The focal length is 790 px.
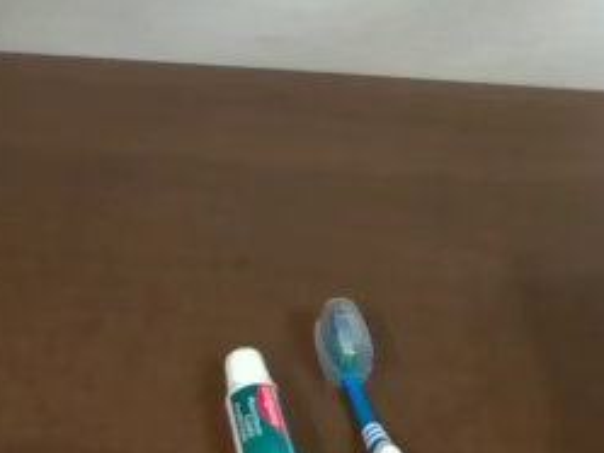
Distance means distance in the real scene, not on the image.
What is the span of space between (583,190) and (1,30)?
453 mm

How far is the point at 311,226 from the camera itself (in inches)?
17.42

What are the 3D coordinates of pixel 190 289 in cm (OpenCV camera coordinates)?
(-5.5, 3.0, 38.8)

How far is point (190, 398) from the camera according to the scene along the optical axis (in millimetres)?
331

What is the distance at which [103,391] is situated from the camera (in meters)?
0.33

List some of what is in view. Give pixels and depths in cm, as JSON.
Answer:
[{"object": "toothbrush", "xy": [377, 434], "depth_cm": 30.8}]

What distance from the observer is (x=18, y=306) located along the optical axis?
36.9 centimetres

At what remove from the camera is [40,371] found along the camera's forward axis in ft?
1.10

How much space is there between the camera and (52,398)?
0.32m

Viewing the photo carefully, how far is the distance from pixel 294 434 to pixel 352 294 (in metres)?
0.10

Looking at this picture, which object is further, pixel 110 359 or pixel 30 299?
pixel 30 299

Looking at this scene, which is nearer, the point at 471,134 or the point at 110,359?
the point at 110,359

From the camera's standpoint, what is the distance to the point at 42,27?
61.1 centimetres

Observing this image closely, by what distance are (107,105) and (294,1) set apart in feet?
0.54

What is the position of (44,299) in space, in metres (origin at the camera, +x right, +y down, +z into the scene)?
(-0.124, 0.035, 0.375)

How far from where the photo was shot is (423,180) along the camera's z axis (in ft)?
1.61

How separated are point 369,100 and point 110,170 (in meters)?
0.21

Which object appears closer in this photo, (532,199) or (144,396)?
(144,396)
